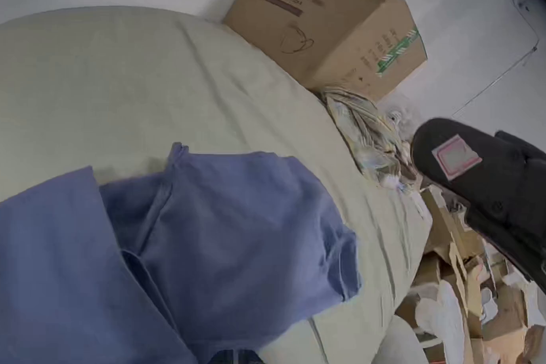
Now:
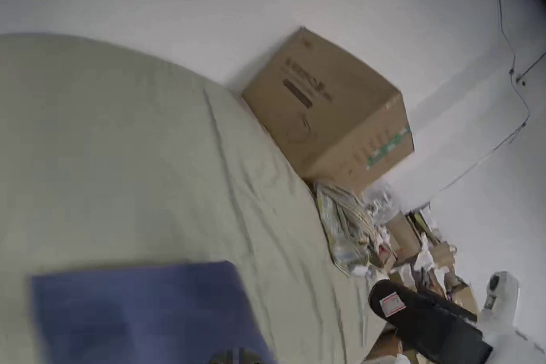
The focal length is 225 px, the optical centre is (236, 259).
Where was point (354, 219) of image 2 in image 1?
[375, 125]
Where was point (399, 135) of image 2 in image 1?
[408, 37]
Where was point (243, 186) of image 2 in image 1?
[233, 89]
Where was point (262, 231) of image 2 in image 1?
[264, 130]
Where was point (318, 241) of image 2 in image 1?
[338, 147]
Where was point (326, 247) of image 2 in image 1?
[349, 155]
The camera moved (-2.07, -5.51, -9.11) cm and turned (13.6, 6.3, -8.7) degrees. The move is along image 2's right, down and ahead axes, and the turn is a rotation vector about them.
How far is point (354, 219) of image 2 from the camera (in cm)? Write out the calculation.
Match in image 1: (375, 125)
Lens distortion: too large to triangulate
Depth by eye ~ 69.3 cm
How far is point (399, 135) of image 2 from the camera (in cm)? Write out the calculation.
Match in image 1: (408, 37)
Lens distortion: too large to triangulate
Depth by eye ~ 67.1 cm
